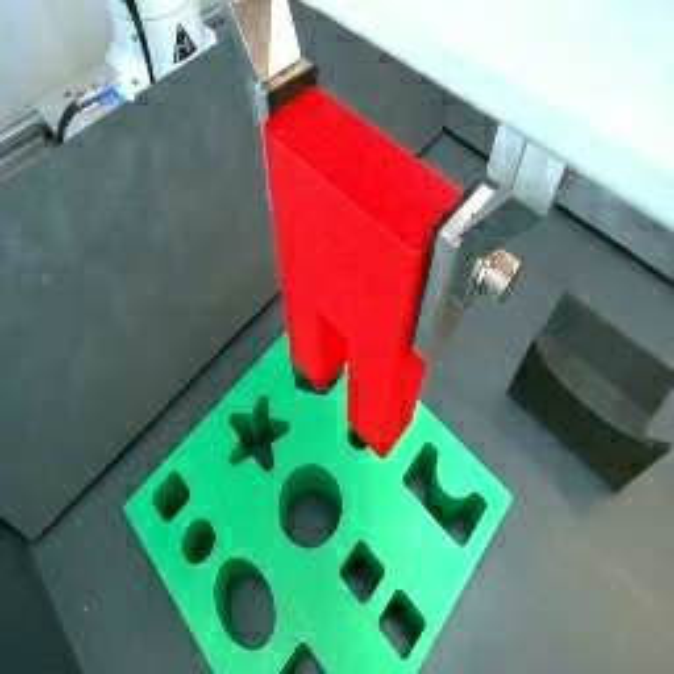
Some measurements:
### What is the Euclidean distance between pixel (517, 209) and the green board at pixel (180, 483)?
About 0.342 m

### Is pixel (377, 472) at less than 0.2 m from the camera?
No

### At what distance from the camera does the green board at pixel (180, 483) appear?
About 0.364 m

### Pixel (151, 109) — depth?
About 0.394 m

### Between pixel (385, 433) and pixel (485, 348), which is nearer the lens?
Pixel (385, 433)

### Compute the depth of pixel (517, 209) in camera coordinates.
About 0.095 m

